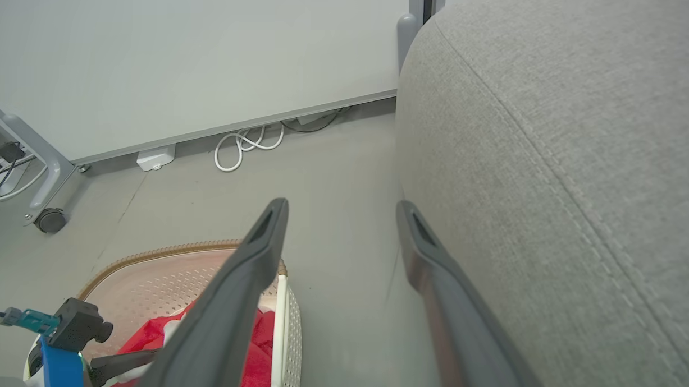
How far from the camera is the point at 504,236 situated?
14.6cm

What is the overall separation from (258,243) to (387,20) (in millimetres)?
607

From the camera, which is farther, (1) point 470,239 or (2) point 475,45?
(2) point 475,45

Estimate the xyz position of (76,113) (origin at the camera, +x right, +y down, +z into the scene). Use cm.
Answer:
(-63.4, -19.1, 62.0)

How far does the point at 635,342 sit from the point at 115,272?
1.632ft

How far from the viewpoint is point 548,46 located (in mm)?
174

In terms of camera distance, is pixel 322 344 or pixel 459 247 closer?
pixel 459 247

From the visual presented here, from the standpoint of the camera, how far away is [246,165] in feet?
2.289

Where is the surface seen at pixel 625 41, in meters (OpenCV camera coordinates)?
(0.167, -0.091, 0.152)

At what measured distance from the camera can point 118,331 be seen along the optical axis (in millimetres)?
372

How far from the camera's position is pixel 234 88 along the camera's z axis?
2.043ft

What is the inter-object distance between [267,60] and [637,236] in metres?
0.636

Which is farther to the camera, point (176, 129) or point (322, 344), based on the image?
point (176, 129)

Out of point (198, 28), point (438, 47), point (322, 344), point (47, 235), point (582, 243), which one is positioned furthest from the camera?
point (47, 235)

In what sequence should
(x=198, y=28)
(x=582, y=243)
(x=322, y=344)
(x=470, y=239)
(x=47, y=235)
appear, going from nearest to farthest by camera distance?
(x=582, y=243) < (x=470, y=239) < (x=322, y=344) < (x=198, y=28) < (x=47, y=235)

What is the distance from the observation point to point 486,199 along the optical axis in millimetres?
162

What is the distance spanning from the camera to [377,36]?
573 mm

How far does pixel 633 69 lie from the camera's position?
0.451 ft

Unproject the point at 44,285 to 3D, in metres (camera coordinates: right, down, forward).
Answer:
(-0.651, 0.200, 0.559)

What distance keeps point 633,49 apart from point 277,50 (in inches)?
22.33

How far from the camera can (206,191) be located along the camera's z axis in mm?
659

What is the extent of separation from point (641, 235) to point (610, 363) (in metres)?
0.049

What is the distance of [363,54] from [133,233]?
65.3 cm
